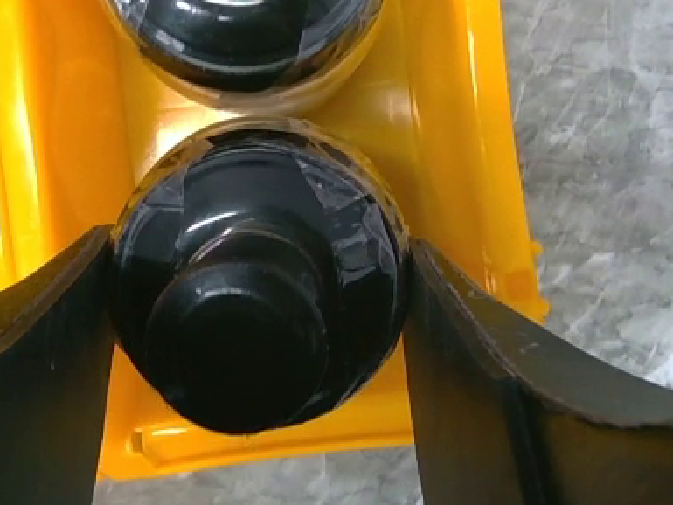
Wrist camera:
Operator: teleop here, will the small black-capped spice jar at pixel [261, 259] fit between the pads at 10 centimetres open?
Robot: yes
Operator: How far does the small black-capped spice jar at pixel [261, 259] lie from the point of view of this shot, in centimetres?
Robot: About 9.8 centimetres.
